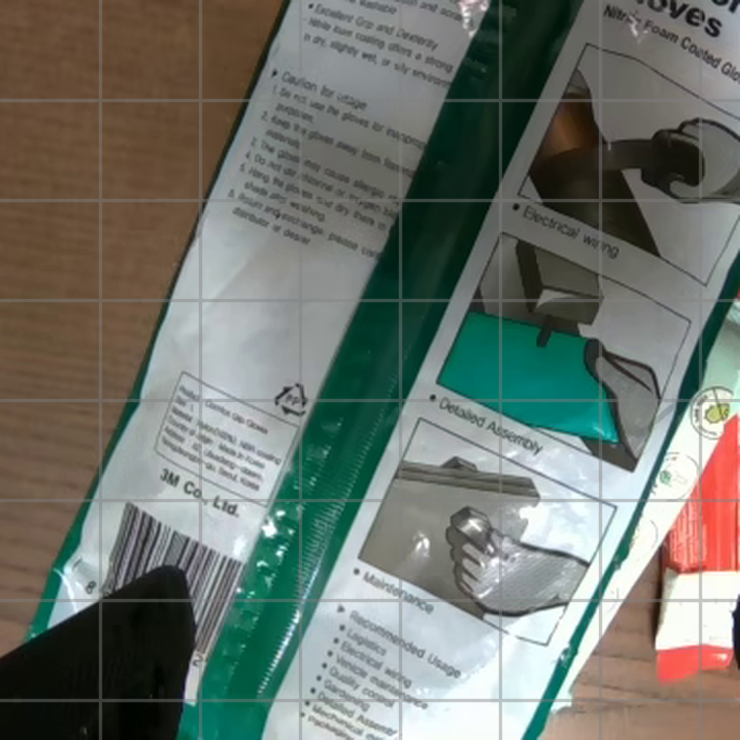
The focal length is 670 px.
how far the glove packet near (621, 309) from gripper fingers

0.082 m

